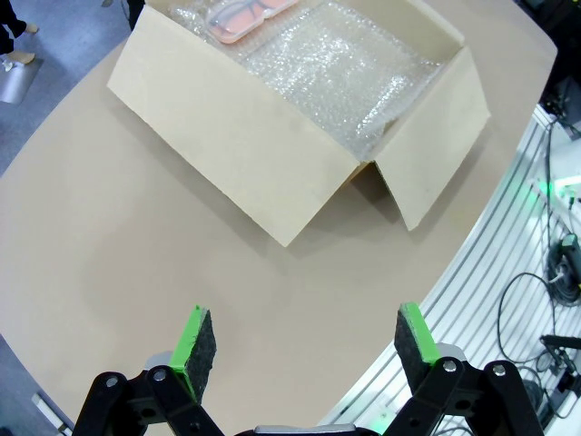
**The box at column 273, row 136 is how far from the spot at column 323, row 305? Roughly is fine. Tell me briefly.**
0.21 metres

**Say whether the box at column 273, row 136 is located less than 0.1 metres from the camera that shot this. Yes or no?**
No.

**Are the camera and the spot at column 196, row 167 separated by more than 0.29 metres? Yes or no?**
Yes.

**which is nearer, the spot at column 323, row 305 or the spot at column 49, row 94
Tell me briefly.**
The spot at column 323, row 305.

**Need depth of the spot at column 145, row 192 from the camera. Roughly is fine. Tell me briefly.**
Around 0.40 metres.

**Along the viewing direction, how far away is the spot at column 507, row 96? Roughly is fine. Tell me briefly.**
0.47 metres or so.

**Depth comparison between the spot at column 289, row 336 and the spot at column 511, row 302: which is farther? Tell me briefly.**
The more distant is the spot at column 511, row 302.

